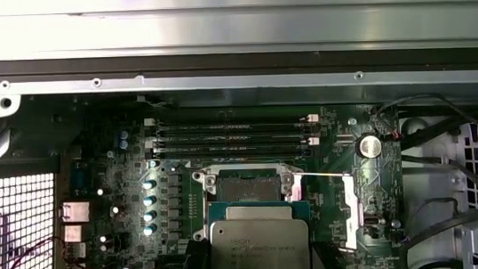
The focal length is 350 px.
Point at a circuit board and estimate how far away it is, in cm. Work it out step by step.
Location: (139, 165)
Edges: (89, 199), (402, 199)
Span in pixels = 402 - 89 = 313 px
Physical span ≈ 28.6 cm
Distance from the camera = focal length · physical span / span in pixels = 350 · 28.6 / 313 = 32.0 cm
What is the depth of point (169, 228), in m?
0.319
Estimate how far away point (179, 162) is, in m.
0.328
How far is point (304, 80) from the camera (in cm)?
18.3
